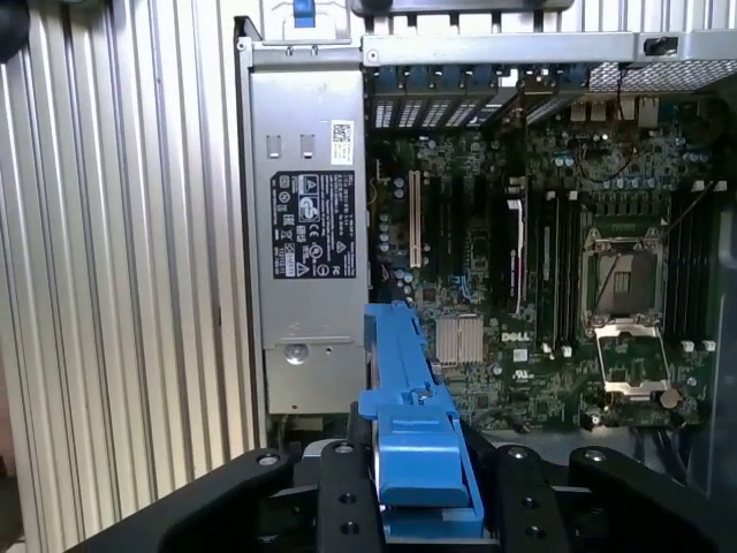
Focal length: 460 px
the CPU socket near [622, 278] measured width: 3.1 inches
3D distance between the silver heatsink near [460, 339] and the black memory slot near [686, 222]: 9.5 inches
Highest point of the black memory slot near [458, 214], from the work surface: 1.0 inches
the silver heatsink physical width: 1.8 inches
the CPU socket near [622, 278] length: 5.9 inches
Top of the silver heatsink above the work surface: 1.1 inches
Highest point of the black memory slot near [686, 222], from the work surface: 0.7 inches
